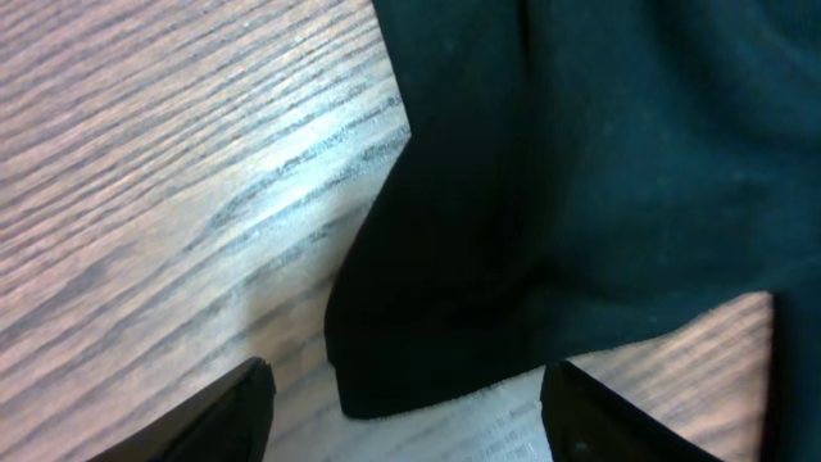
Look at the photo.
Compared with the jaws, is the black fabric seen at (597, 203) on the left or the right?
right
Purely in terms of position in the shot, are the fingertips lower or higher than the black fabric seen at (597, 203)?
lower
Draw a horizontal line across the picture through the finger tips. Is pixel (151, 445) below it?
yes
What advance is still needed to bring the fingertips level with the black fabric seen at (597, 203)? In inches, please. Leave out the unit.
1.2
